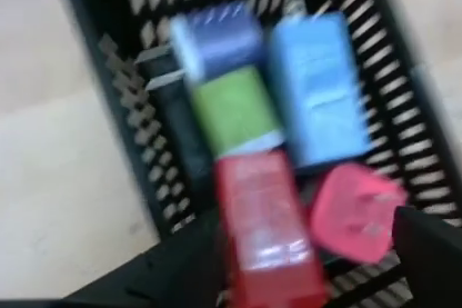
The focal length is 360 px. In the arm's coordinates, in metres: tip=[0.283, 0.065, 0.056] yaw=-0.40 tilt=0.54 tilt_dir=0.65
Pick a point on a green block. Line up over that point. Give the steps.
Green block: at (231, 100)
Spot straight below the gripper: (293, 216)
Offset right in the image ≈ -0.018 m
Offset up in the image ≈ 0.045 m
Image right, in the arm's axes = (cos(yaw), sin(yaw)) = (cos(-0.40), sin(-0.40)) = (0.921, -0.389)
Image up, in the arm's axes = (-sin(yaw), cos(yaw)) = (0.389, 0.921)
Move = offset right * image right + offset up * image up = -0.018 * (0.921, -0.389) + 0.045 * (0.389, 0.921) = (0.001, 0.048) m
Target = tip + move = (0.283, 0.065) + (0.001, 0.048) = (0.284, 0.113) m
Length of the move = sqrt(0.001^2 + 0.048^2) = 0.048 m
Lined up before moving (within 0.02 m)? 0.048 >= 0.02, so no
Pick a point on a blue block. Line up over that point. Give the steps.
Blue block: at (312, 67)
Spot straight below the gripper: (293, 216)
Offset right in the image ≈ 0.011 m
Offset up in the image ≈ 0.057 m
Image right, in the arm's axes = (cos(yaw), sin(yaw)) = (cos(-0.40), sin(-0.40)) = (0.921, -0.389)
Image up, in the arm's axes = (-sin(yaw), cos(yaw)) = (0.389, 0.921)
Move = offset right * image right + offset up * image up = 0.011 * (0.921, -0.389) + 0.057 * (0.389, 0.921) = (0.032, 0.048) m
Target = tip + move = (0.283, 0.065) + (0.032, 0.048) = (0.315, 0.113) m
Length of the move = sqrt(0.032^2 + 0.048^2) = 0.058 m
Lined up before moving (within 0.02 m)? 0.058 >= 0.02, so no
